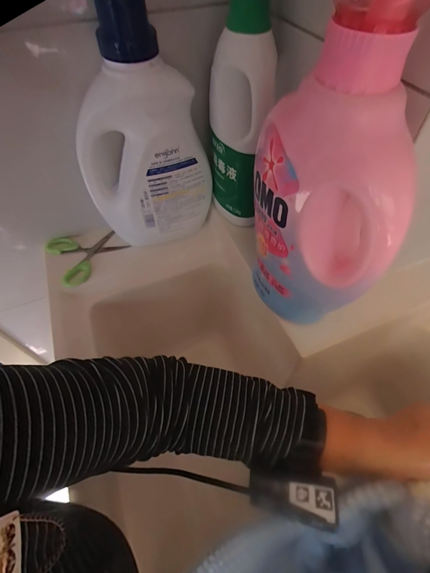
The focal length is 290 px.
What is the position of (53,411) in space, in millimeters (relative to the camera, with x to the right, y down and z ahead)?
(-100, 78, 186)

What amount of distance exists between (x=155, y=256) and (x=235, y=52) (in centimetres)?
29.3

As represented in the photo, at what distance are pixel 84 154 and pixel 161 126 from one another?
0.122m

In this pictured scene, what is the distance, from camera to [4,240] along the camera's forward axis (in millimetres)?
1224

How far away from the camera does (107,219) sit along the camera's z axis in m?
0.467

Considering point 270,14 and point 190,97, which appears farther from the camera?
point 190,97

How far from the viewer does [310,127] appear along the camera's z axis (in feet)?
0.668

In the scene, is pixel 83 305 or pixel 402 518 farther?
pixel 83 305

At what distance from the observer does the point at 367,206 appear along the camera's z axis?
210 millimetres

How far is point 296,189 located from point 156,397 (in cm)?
20.6

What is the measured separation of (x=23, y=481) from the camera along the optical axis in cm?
16.8

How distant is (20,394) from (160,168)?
1.003ft

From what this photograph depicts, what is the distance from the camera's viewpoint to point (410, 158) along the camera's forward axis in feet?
0.613

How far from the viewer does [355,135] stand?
18.7 cm

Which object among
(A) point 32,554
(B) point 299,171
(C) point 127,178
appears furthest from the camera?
(C) point 127,178

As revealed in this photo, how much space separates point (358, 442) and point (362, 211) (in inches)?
7.62

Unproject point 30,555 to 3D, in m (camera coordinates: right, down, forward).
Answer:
(-0.101, 0.148, 0.165)

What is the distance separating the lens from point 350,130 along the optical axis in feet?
0.612

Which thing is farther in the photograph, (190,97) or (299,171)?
(190,97)

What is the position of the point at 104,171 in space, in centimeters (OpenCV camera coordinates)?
(-16.2, -16.9, 43.6)

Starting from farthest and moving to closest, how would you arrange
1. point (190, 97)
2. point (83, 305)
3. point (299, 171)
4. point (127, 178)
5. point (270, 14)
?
point (83, 305), point (127, 178), point (190, 97), point (270, 14), point (299, 171)

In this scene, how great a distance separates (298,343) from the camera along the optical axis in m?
0.399

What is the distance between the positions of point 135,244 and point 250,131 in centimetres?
25.1
